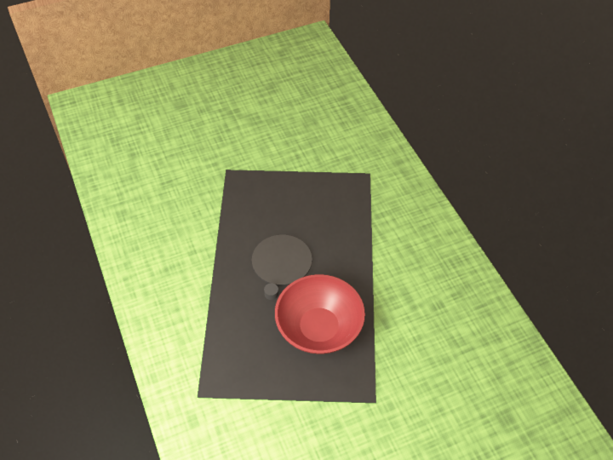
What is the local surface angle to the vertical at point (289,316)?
49 deg
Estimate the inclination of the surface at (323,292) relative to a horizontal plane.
43 deg
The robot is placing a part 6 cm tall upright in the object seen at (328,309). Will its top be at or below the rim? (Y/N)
N
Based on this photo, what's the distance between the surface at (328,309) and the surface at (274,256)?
13 cm
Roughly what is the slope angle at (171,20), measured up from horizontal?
90 deg
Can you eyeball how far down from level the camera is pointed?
54 deg
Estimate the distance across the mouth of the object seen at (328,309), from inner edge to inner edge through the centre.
12 cm
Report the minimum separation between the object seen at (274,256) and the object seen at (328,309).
3 cm
